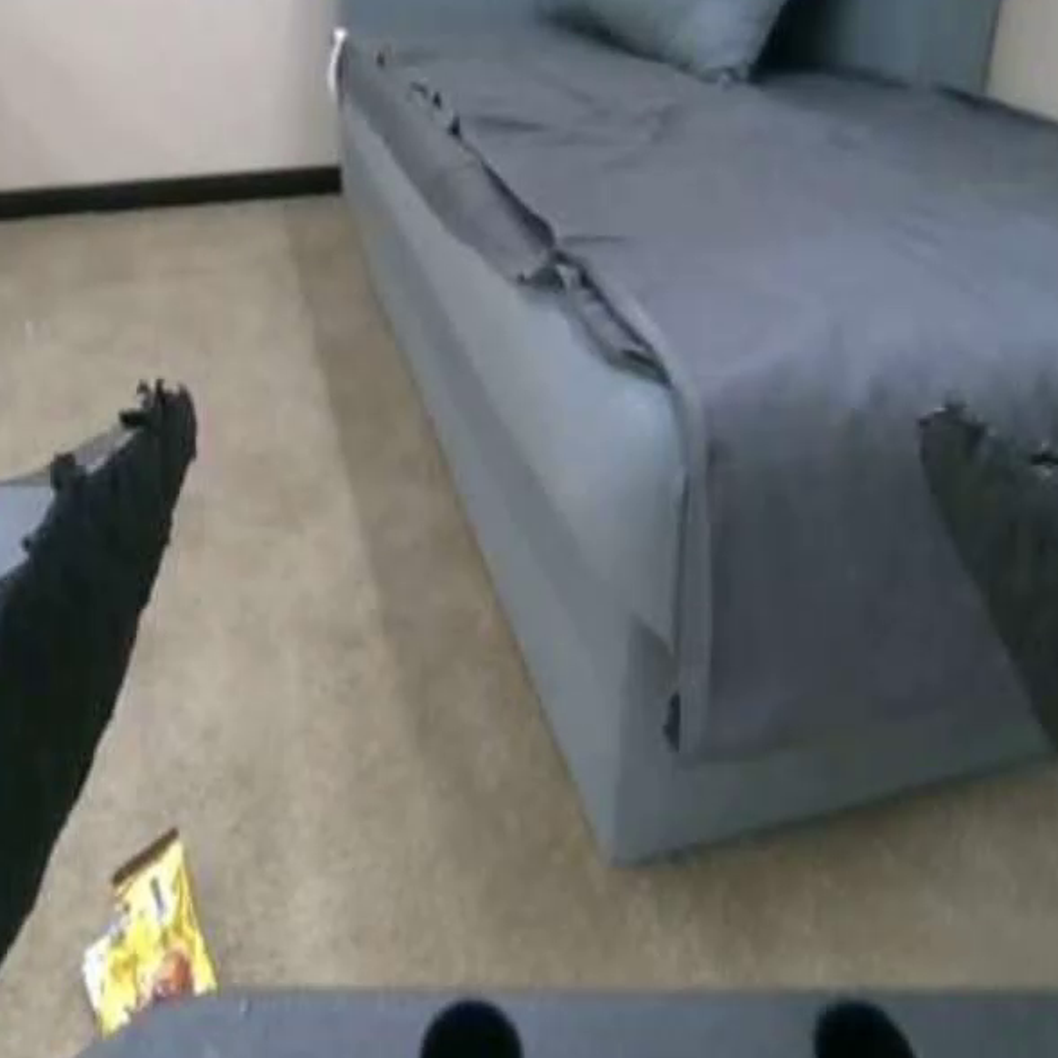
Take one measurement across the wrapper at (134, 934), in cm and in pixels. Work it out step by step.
Real size ≈ 7.6 cm
Edge pixels: (89, 946), (198, 918)
Apparent size = √((198 − 89)² + (946 − 918)²) = 113 px
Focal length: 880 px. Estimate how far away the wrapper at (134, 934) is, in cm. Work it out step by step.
Distance from the camera = focal length × real size ÷ apparent size = 880 × 7.6 ÷ 113 = 59.2 cm
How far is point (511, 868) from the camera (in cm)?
65.7
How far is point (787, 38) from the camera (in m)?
1.338
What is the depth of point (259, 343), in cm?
133.3
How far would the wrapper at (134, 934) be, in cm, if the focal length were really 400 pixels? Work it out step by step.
Distance from the camera = focal length × real size ÷ apparent size = 400 × 7.6 ÷ 113 = 26.9 cm
